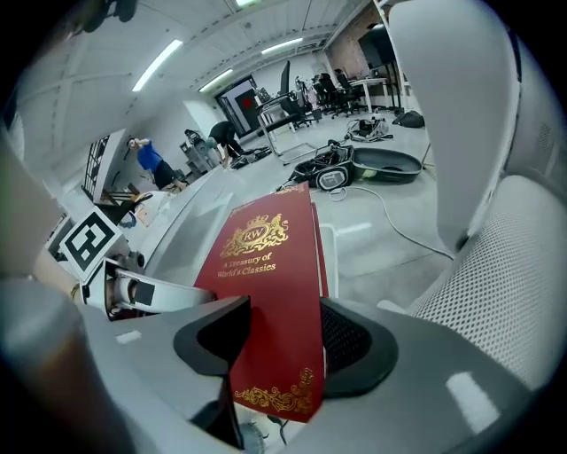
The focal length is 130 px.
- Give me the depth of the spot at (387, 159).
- 26.7 in.
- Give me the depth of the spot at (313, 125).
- 100.6 in.
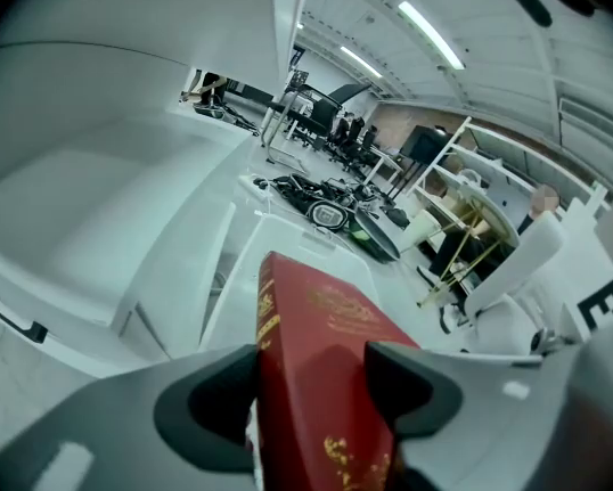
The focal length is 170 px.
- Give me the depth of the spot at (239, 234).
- 21.8 in.
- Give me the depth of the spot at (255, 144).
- 61.1 in.
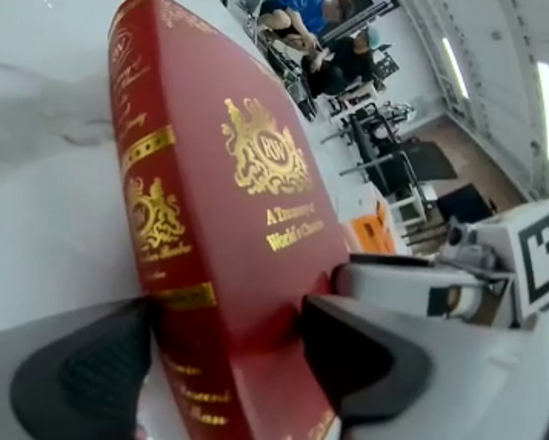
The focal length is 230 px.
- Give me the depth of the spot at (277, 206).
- 5.0 in.
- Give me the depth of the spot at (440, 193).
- 152.3 in.
